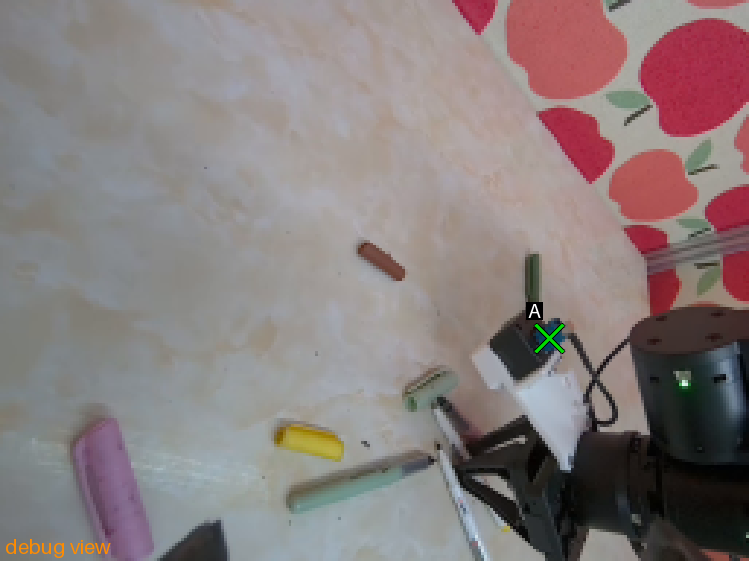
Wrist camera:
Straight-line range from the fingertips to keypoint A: 211 mm.
